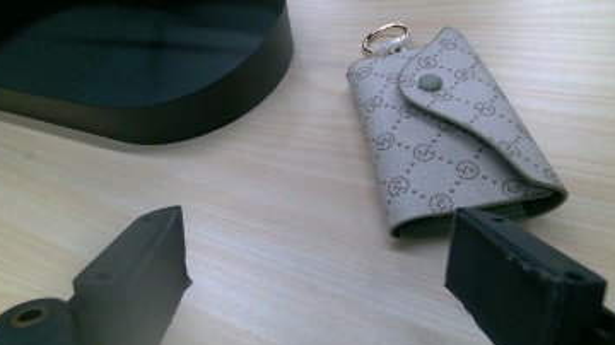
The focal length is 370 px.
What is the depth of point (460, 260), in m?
0.09
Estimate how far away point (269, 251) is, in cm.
16.6
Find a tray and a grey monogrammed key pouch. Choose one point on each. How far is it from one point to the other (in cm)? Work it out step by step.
Tray: at (140, 72), depth: about 26.3 cm
Grey monogrammed key pouch: at (458, 156), depth: about 15.0 cm
Gap across the image: about 18.7 cm
Depth gap = 26.3 - 15.0 = 11.3 cm
Distance = sqrt(gap across the image^2 + depth gap^2) = sqrt(18.7^2 + 11.3^2) = 21.8 cm
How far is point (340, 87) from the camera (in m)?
0.22
